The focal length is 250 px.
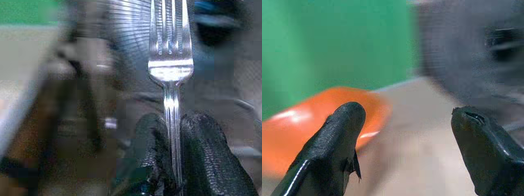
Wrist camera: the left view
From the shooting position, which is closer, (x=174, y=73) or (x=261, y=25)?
(x=174, y=73)

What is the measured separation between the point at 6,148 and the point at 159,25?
22.3cm

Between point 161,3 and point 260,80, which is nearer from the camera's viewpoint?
point 161,3

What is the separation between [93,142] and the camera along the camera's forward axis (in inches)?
33.84

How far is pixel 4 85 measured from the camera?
342mm

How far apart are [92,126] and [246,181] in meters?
0.823

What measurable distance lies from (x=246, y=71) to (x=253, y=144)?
20.3 centimetres

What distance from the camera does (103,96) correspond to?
844 mm

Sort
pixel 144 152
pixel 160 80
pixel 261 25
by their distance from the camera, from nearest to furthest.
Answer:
1. pixel 144 152
2. pixel 160 80
3. pixel 261 25

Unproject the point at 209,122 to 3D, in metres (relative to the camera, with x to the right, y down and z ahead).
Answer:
(0.026, 0.008, 0.080)

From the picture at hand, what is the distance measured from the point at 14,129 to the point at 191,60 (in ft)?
0.780

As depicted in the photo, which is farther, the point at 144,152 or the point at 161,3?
the point at 161,3

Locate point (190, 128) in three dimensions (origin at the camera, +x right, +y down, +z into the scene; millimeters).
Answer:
(20, 10, 81)

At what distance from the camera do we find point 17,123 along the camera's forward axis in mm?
296

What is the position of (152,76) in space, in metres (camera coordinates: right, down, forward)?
(0.010, -0.010, 0.113)

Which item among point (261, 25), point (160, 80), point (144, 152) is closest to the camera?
point (144, 152)

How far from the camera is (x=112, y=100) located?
2.761ft

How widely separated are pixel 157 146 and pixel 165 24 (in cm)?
8.2

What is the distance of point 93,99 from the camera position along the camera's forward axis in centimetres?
84.6

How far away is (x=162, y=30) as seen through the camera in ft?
0.426

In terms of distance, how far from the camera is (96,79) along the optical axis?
0.812 m

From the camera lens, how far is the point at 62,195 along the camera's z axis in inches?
34.85
